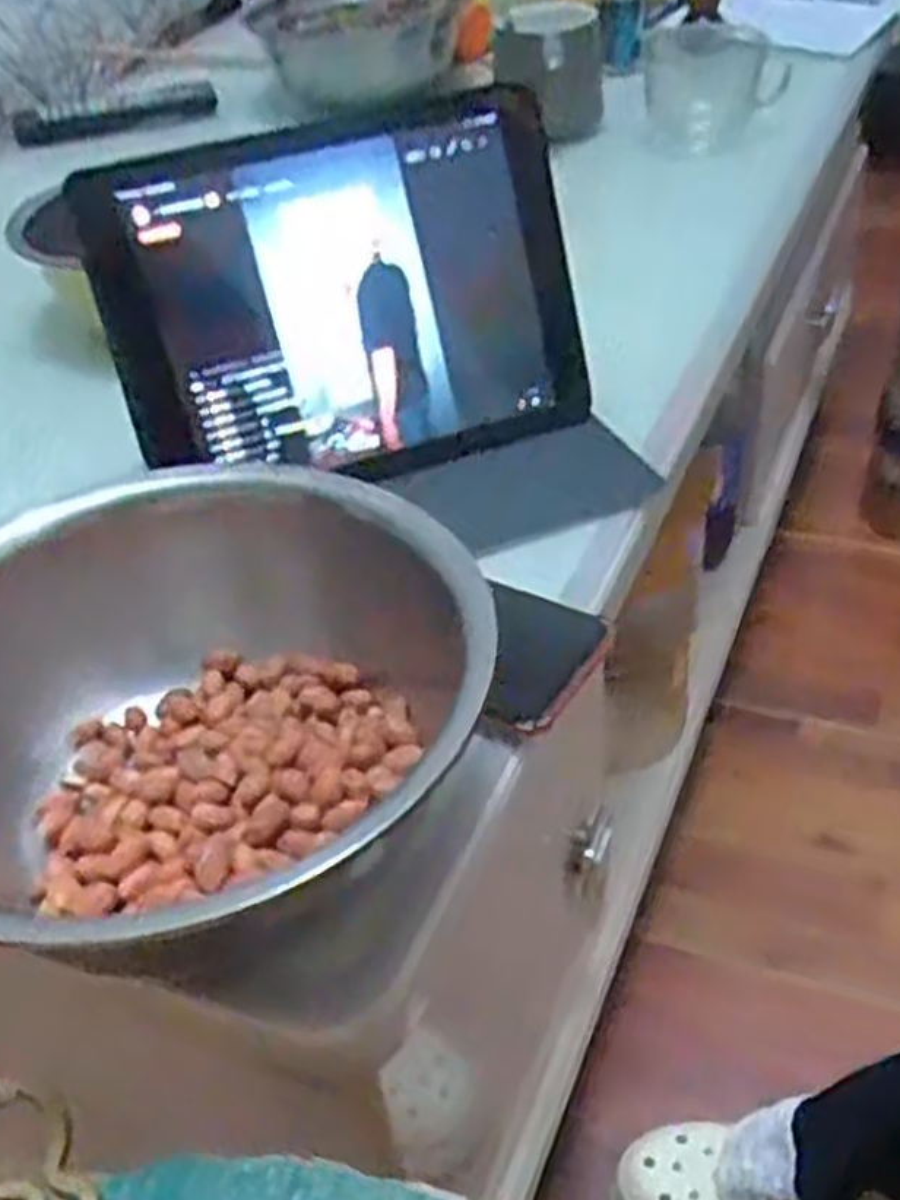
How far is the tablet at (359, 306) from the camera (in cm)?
58.3
